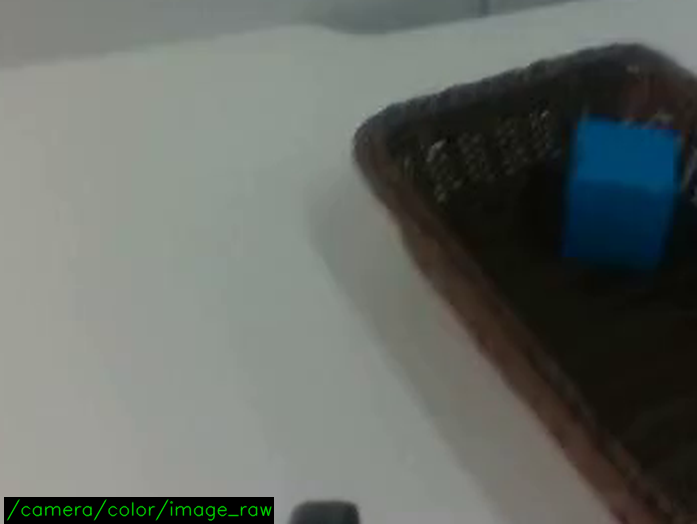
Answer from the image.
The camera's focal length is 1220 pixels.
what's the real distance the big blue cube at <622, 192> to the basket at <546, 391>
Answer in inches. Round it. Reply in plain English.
It comes to 5 inches.
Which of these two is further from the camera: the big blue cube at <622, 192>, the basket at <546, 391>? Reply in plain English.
That would be the big blue cube.
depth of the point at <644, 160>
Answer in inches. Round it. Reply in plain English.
I'd estimate 23 inches.
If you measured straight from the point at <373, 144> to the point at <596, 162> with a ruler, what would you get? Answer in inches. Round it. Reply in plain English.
I'd say 4 inches.
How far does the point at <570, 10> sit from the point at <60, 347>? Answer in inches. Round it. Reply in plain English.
The distance is about 16 inches.
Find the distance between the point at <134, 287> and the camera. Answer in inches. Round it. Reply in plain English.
Somewhere near 24 inches.
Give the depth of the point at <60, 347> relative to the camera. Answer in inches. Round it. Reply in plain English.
It's 23 inches away.
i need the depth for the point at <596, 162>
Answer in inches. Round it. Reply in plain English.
23 inches.
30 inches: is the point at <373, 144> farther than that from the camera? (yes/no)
No
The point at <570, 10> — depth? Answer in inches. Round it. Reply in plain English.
That's 32 inches.
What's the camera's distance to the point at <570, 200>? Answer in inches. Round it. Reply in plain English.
I'd say 23 inches.
